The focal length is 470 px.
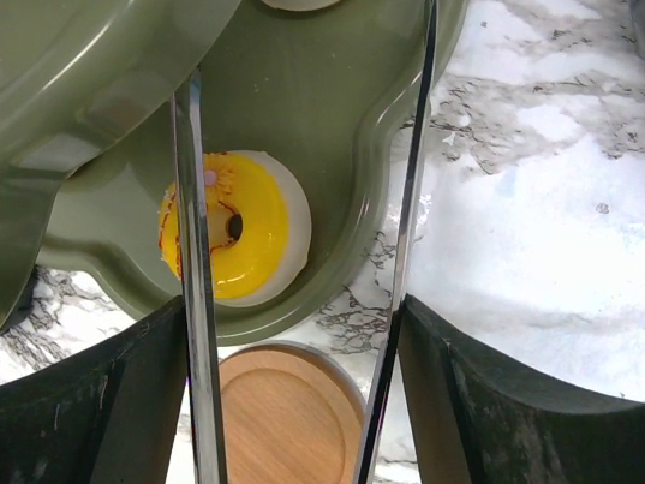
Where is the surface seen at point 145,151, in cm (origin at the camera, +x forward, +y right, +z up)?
(23.4, -8.8, 4.5)

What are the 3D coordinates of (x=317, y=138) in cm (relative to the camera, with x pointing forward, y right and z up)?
(21.1, -0.2, 4.6)

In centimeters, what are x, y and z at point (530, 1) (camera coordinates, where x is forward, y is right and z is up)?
(19.2, 8.4, 9.8)

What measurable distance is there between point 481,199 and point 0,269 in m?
0.17

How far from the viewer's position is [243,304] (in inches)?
8.22

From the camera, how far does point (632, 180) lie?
0.602 ft

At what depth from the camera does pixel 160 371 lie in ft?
0.37

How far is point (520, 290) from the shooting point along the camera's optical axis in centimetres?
19.6

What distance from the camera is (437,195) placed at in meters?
0.20

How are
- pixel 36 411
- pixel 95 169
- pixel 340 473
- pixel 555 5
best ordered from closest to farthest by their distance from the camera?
pixel 36 411 → pixel 555 5 → pixel 340 473 → pixel 95 169

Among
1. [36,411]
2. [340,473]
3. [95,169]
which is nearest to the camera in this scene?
[36,411]

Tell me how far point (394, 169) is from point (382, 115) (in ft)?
0.08

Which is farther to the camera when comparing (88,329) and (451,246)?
(88,329)

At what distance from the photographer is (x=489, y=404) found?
2.82 inches

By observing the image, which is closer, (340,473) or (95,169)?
(340,473)

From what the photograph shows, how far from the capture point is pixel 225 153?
199mm

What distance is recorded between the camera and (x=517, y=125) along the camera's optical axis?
19.4 centimetres

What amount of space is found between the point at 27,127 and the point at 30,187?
0.50 inches

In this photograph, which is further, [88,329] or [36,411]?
[88,329]

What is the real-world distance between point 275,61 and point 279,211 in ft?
0.25

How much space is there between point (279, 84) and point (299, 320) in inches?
4.23

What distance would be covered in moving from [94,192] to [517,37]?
213 mm

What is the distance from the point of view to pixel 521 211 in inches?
7.67
